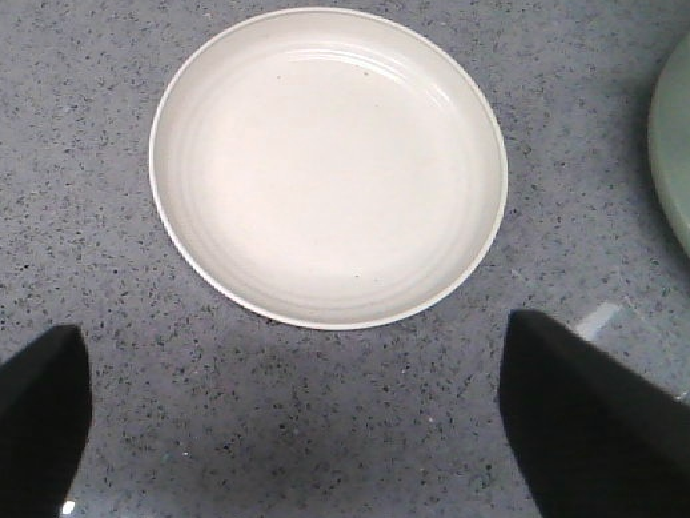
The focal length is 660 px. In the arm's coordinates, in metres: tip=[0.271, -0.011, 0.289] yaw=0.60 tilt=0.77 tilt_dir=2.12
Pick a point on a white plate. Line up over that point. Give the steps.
White plate: pixel (328, 163)
Going straight down, the gripper lands at: (259, 427)
Offset right in the image ≈ 0.037 m
Offset up in the image ≈ 0.142 m
Image right, in the arm's axes = (cos(yaw), sin(yaw)) = (cos(0.60), sin(0.60)) = (0.825, 0.565)
Image up, in the arm's axes = (-sin(yaw), cos(yaw)) = (-0.565, 0.825)
Move = offset right · image right + offset up · image up = 0.037 · (0.825, 0.565) + 0.142 · (-0.565, 0.825) = (-0.050, 0.138) m
New position = tip + move = (0.271, -0.011) + (-0.050, 0.138) = (0.221, 0.127) m
Distance to move = √((-0.050)² + 0.138²) = 0.147 m
Already lined up (within 0.02 m)? 0.147 ≥ 0.02, so no
